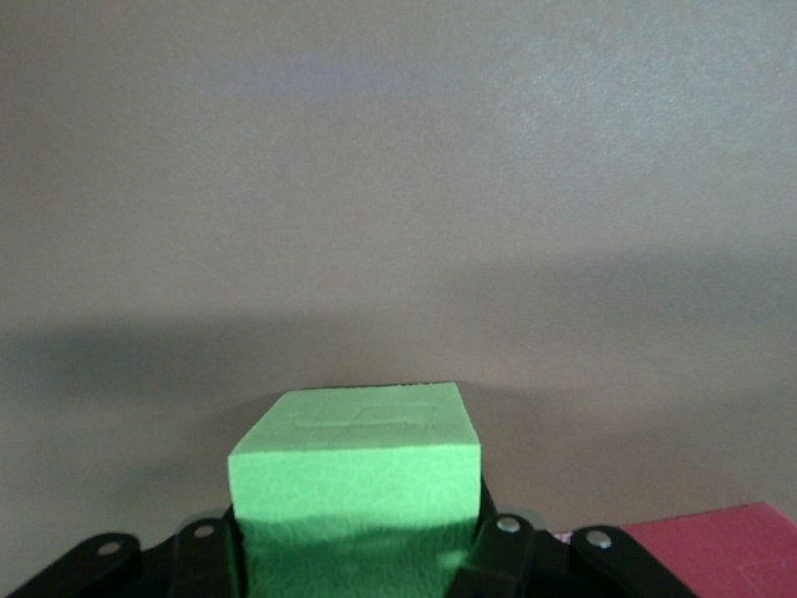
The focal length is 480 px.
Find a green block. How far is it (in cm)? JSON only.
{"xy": [355, 482], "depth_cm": 11.2}
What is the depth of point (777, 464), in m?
0.18
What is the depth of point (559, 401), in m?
0.18
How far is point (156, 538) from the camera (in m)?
0.19
